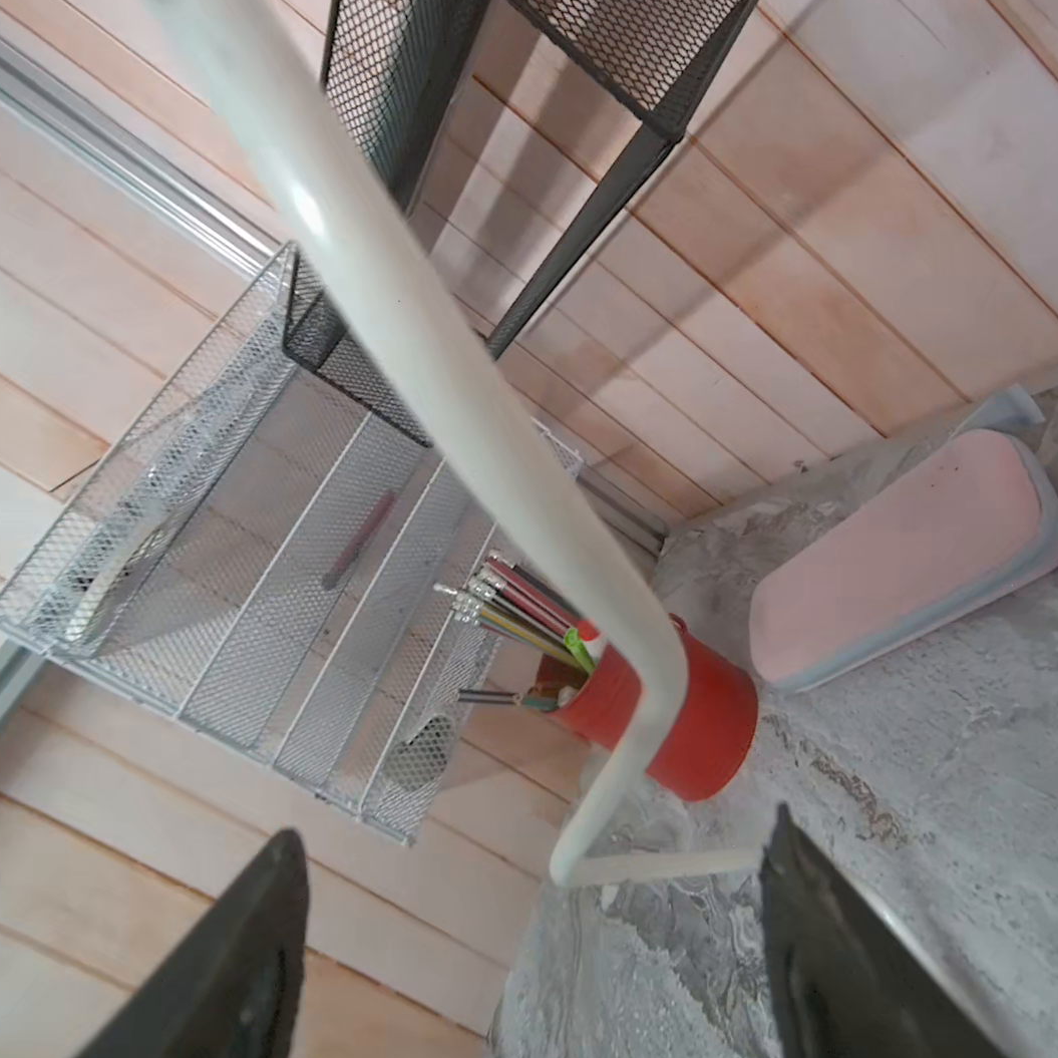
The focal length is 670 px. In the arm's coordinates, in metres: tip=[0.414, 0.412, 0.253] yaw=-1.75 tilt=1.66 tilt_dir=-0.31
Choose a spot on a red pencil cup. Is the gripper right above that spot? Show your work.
Red pencil cup: pixel (712, 718)
Spot straight below the gripper: right of the picture
Error right in the picture ≈ -0.088 m
Error up in the picture ≈ 0.285 m
Picture right, in the arm's axes = (cos(yaw), sin(yaw)) = (cos(-1.75), sin(-1.75)) = (-0.178, -0.984)
Picture up, in the arm's axes = (-sin(yaw), cos(yaw)) = (0.984, -0.178)
Move = error right * picture right + error up * picture up = -0.088 * (-0.178, -0.984) + 0.285 * (0.984, -0.178) = (0.296, 0.036) m
New position = tip + move = (0.414, 0.412) + (0.296, 0.036) = (0.710, 0.448) m
Distance to move = sqrt(0.296^2 + 0.036^2) = 0.298 m
Lined up (within 0.02 m)? 0.298 >= 0.02, so no
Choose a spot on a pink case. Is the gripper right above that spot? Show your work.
Pink case: pixel (911, 558)
Spot straight below the gripper: right of the picture
Error right in the picture ≈ 0.057 m, after correcting for the viewing angle (in raw pixels, the point is left of the landing spot)
Error up in the picture ≈ 0.241 m
Picture right, in the arm's axes = (cos(yaw), sin(yaw)) = (cos(-1.75), sin(-1.75)) = (-0.178, -0.984)
Picture up, in the arm's axes = (-sin(yaw), cos(yaw)) = (0.984, -0.178)
Move = error right * picture right + error up * picture up = 0.057 * (-0.178, -0.984) + 0.241 * (0.984, -0.178) = (0.227, -0.099) m
New position = tip + move = (0.414, 0.412) + (0.227, -0.099) = (0.641, 0.313) m
Distance to move = sqrt(0.227^2 + (-0.099)^2) = 0.248 m
Lined up (within 0.02 m)? 0.248 >= 0.02, so no
